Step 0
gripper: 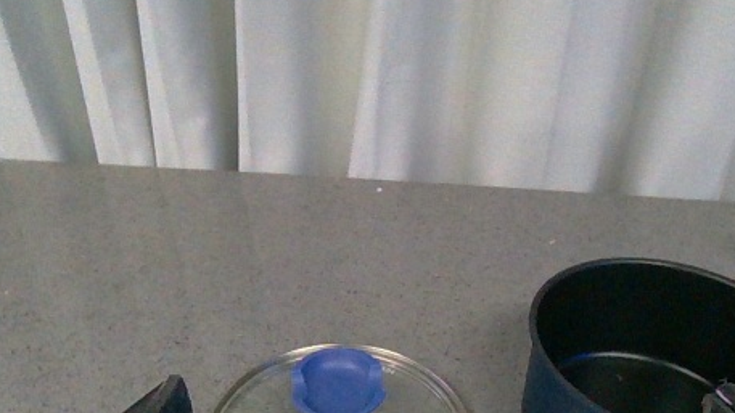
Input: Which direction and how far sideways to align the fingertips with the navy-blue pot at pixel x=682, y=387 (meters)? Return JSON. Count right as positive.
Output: {"right_m": 0.202}
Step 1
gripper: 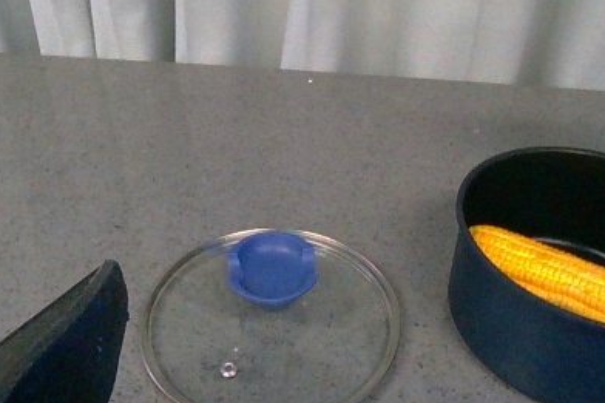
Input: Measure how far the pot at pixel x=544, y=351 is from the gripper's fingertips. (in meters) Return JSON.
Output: {"value_m": 0.272}
